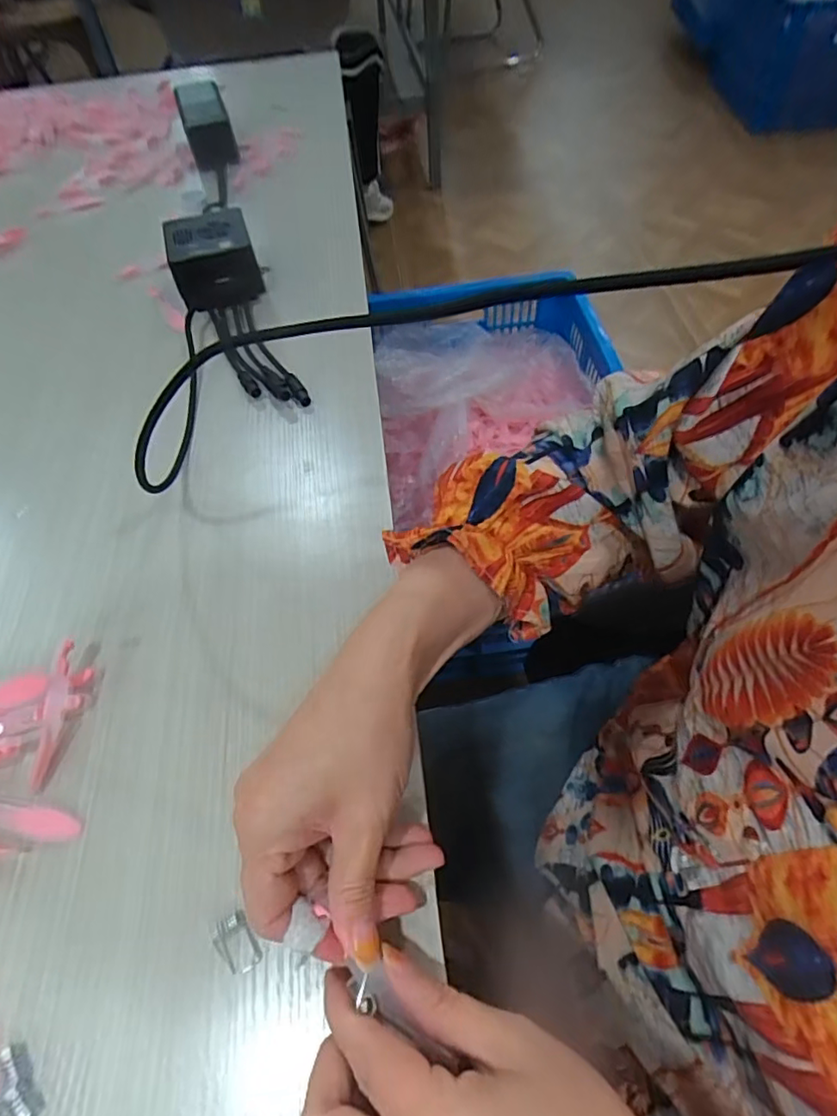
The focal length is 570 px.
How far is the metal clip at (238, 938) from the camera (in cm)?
25.0
